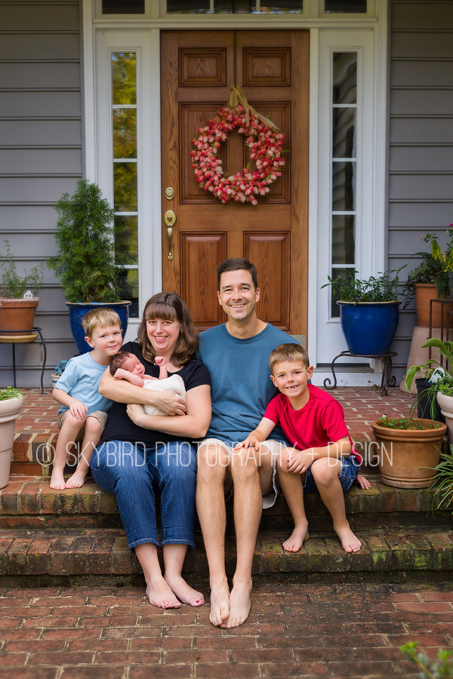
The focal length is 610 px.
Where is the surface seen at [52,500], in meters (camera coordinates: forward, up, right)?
(2.49, -0.66, -0.72)

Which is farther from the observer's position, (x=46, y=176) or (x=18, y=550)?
(x=46, y=176)

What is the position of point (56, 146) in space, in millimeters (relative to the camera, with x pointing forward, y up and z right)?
(3926, 1251, -1104)

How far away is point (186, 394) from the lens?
2.39 m

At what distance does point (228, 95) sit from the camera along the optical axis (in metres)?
3.95

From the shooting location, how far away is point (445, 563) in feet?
7.72

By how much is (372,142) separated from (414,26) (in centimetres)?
77

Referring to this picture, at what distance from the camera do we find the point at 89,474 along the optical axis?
8.68 ft

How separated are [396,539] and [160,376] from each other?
115cm

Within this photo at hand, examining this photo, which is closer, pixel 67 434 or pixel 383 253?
pixel 67 434

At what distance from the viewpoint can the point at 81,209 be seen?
3750mm

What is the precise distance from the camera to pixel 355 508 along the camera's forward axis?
99.5 inches

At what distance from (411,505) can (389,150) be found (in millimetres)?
2439

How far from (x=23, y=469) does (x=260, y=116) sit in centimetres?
261

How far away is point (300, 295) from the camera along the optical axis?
4.13 metres

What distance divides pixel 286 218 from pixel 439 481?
2.11 m

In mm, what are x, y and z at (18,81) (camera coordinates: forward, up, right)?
(3885, 1654, -1335)

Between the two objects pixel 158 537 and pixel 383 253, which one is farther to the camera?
pixel 383 253

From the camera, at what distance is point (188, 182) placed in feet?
13.2

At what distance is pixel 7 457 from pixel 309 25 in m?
3.24

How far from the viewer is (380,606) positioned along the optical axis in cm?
215
